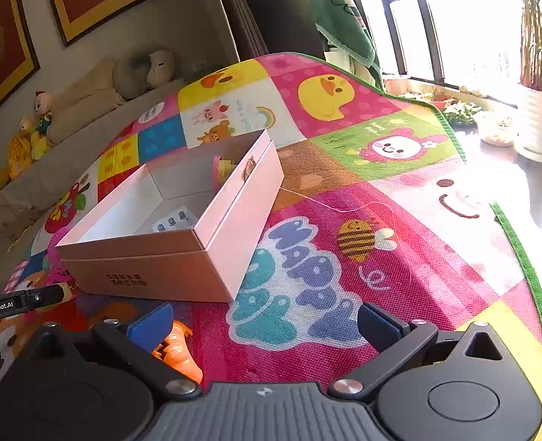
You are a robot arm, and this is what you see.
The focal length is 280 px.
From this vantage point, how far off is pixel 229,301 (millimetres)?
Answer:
203 mm.
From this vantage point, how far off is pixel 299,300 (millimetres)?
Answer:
190 mm.
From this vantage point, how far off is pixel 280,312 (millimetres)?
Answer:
185 mm.
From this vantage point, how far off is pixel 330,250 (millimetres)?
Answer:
221 mm.
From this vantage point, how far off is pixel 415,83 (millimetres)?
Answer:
2340 mm.
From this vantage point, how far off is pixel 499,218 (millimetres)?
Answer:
193 mm.
